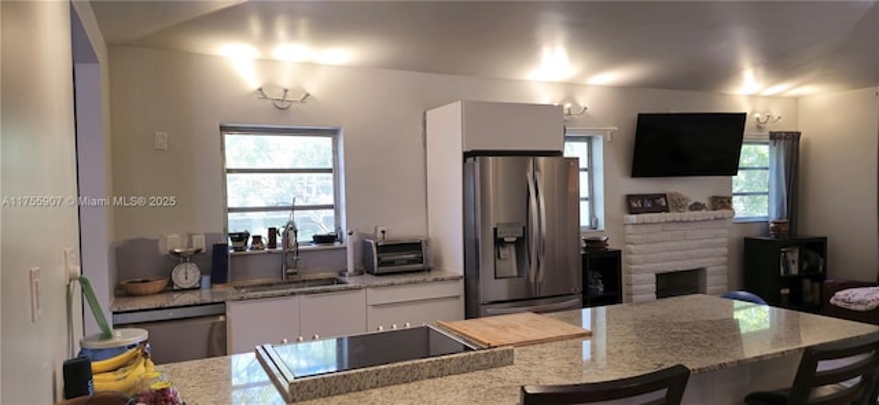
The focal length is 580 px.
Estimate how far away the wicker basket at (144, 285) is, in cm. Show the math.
Opposite edges: (120, 287), (168, 284)
Physical span ~ 28.9 cm
Apparent span = sqrt((168 - 120)**2 + (287 - 284)**2) = 48 px
Distance = focal length * physical span / apparent span = 580 * 28.9 / 48 = 349.2 cm
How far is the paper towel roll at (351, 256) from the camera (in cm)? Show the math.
Opposite edges: (350, 230), (350, 276)
Physical span ~ 32.8 cm
Apparent span = 276 - 230 = 46 px
Distance = focal length * physical span / apparent span = 580 * 32.8 / 46 = 413.6 cm
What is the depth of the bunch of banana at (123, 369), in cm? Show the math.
Opposite edges: (93, 386), (154, 364)
Physical span ~ 17.5 cm
Apparent span = sqrt((154 - 93)**2 + (386 - 364)**2) = 65 px
Distance = focal length * physical span / apparent span = 580 * 17.5 / 65 = 156.2 cm
